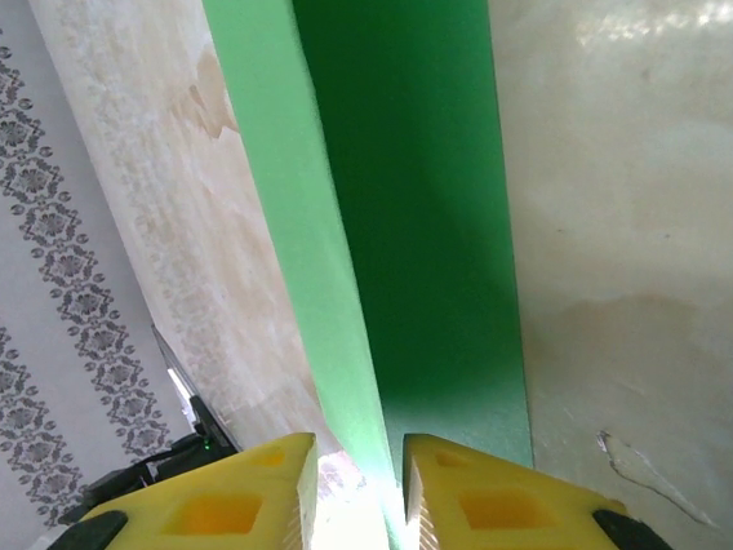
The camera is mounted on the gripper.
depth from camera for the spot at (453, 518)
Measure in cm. about 6.3 centimeters
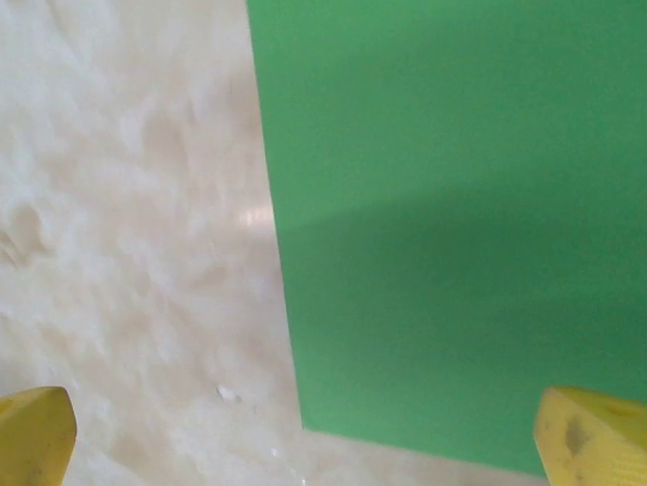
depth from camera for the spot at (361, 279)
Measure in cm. about 14.6 centimeters
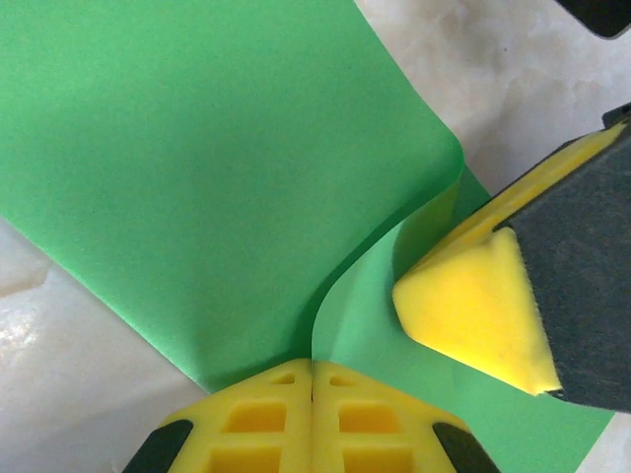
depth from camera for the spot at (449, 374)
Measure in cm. about 11.5 centimeters
